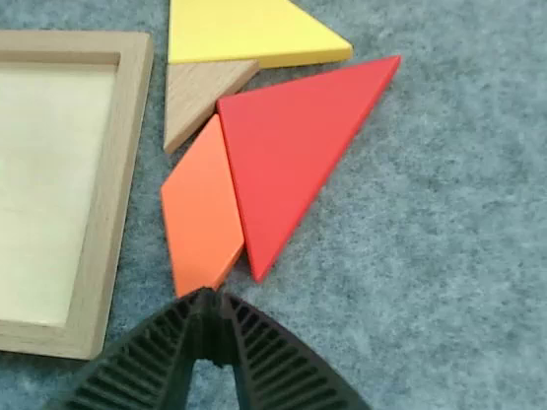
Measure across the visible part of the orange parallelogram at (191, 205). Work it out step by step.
True size ≈ 2.5 cm
Endpoints: (162, 211), (236, 198)
Size in the image = √((236 − 162)² + (211 − 198)²) = 75 px
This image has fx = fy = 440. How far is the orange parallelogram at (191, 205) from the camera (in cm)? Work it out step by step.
Depth = focal length × true size / size in the image = 440 × 2.5 / 75 = 14.7 cm
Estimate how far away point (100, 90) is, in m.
0.167
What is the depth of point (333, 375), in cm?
9.2
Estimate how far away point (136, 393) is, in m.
0.084
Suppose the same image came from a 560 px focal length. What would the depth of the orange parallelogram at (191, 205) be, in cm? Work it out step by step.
Depth = focal length × true size / size in the image = 560 × 2.5 / 75 = 18.7 cm
